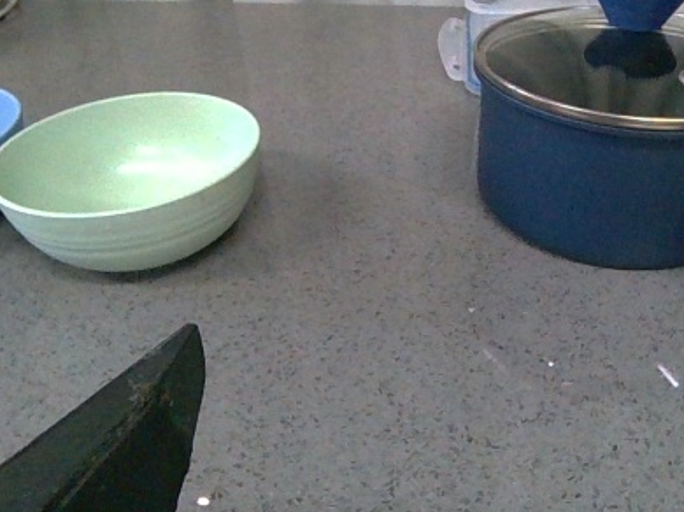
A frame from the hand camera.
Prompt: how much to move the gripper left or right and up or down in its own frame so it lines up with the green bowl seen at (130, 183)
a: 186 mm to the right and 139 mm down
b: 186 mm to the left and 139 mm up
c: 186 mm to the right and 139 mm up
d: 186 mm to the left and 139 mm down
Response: d

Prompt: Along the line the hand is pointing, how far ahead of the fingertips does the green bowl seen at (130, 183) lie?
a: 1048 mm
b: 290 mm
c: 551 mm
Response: b

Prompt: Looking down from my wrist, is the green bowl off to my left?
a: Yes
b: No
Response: a

